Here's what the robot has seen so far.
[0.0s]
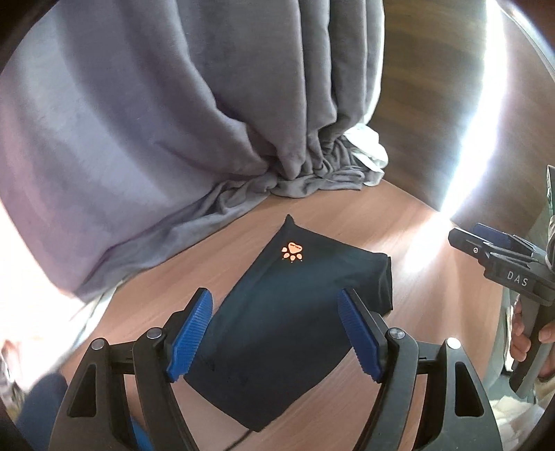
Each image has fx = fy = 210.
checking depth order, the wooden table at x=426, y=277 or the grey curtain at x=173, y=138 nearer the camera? the grey curtain
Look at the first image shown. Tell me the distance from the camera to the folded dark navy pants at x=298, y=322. 29.0 centimeters
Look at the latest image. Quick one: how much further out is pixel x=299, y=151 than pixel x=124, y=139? 16.8 centimeters
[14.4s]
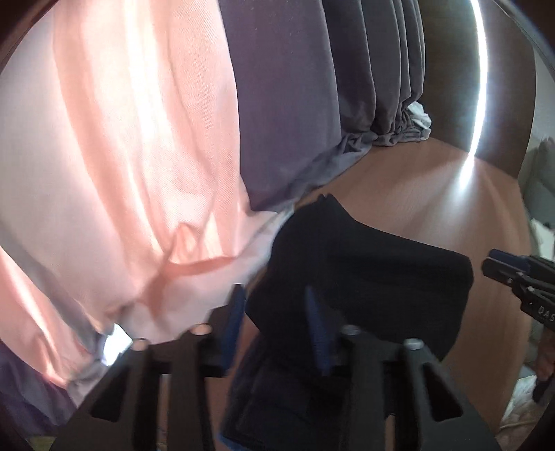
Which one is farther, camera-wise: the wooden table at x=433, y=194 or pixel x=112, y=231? the wooden table at x=433, y=194
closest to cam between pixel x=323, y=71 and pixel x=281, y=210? pixel x=323, y=71
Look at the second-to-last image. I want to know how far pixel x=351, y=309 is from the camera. 9.4 centimeters
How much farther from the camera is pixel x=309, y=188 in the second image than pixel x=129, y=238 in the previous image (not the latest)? 19.9 centimeters
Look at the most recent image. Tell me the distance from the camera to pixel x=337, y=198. 48.4 centimeters
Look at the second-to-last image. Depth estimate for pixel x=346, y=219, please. 44.9 centimeters
